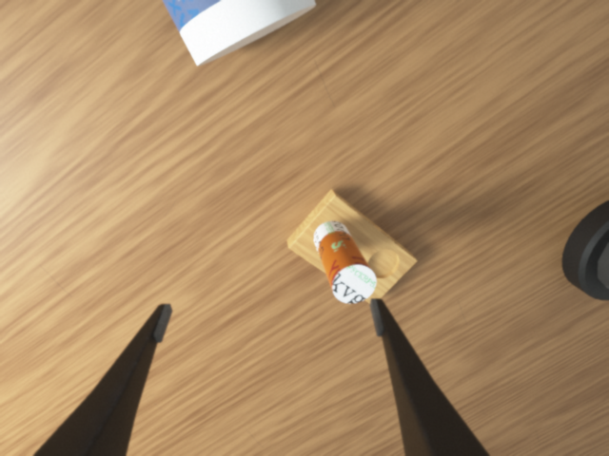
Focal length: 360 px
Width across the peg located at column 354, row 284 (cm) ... 2.4cm
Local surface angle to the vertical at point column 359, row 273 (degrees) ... 90°
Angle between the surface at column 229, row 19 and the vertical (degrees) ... 75°
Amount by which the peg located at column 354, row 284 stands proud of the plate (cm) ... 6.0cm
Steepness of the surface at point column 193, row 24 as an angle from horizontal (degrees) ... 47°
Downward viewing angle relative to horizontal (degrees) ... 65°
